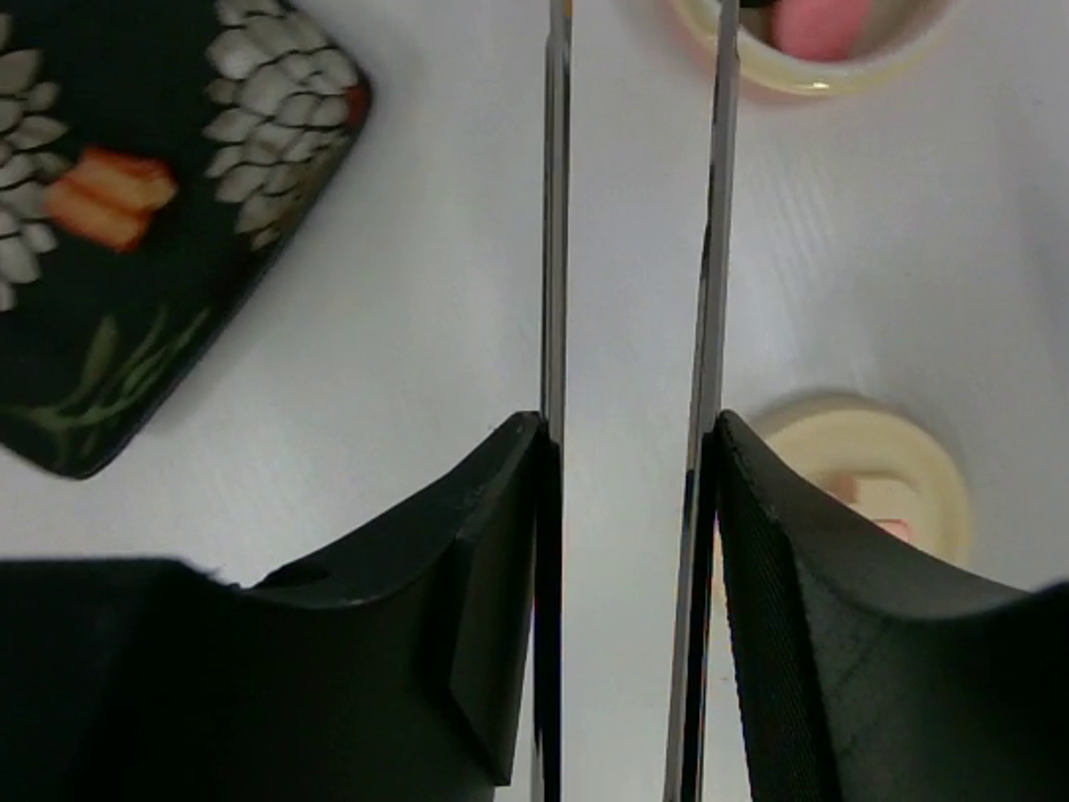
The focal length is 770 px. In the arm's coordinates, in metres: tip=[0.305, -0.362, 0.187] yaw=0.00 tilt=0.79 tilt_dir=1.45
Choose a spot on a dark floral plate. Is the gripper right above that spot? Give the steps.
Dark floral plate: at (169, 113)
Going straight down, the gripper lands at: (578, 340)
Offset right in the image ≈ -0.151 m
Offset up in the image ≈ 0.088 m
Image right, in the arm's axes = (cos(yaw), sin(yaw)) = (cos(0.00), sin(0.00)) = (1.000, 0.000)
Image up, in the arm's axes = (-sin(yaw), cos(yaw)) = (0.000, 1.000)
Move = offset right * image right + offset up * image up = -0.151 * (1.000, 0.000) + 0.088 * (0.000, 1.000) = (-0.151, 0.088) m
Goal = tip + move = (0.305, -0.362) + (-0.151, 0.088) = (0.154, -0.274) m
Distance to move = sqrt((-0.151)^2 + 0.088^2) = 0.175 m
Lined up (within 0.02 m)? 0.175 >= 0.02, so no
